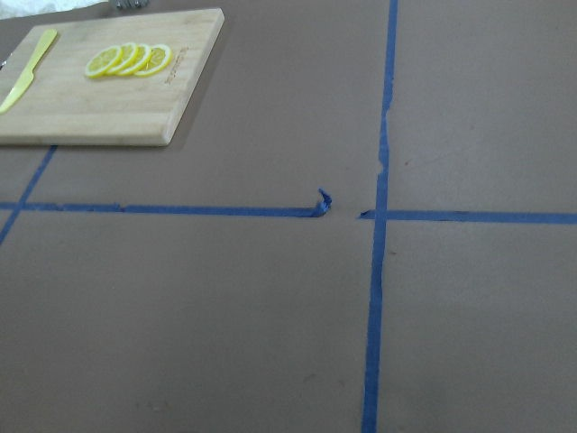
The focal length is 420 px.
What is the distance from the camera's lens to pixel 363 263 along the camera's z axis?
1.132 feet

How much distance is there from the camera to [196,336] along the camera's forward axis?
340 millimetres

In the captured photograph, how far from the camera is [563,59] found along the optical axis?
42.3cm

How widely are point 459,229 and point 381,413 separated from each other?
158mm

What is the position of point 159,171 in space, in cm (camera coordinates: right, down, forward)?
(-14.1, -4.7, 45.2)

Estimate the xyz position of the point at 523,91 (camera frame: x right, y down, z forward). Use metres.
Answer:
(0.231, -0.122, 0.412)

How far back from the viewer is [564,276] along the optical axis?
1.009 ft

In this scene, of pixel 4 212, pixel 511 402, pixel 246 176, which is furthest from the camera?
pixel 4 212

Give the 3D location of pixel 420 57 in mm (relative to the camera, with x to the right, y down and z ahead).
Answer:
(147, -177, 468)

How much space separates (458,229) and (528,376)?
0.391 feet

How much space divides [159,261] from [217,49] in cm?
31.4

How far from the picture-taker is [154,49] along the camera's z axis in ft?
1.784

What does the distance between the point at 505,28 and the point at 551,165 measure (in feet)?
0.649

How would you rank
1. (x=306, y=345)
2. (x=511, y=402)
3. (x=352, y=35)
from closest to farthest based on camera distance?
1. (x=511, y=402)
2. (x=306, y=345)
3. (x=352, y=35)

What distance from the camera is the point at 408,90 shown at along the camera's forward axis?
44.4 cm

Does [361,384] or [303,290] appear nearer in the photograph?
[361,384]

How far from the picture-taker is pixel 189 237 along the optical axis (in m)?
0.396

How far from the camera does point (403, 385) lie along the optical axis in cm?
28.9

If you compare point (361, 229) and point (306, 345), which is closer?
point (306, 345)

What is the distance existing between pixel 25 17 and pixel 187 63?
42.3cm

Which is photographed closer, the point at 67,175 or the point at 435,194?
the point at 435,194

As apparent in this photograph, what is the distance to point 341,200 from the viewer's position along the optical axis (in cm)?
38.4

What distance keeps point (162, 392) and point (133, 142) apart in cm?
28.1
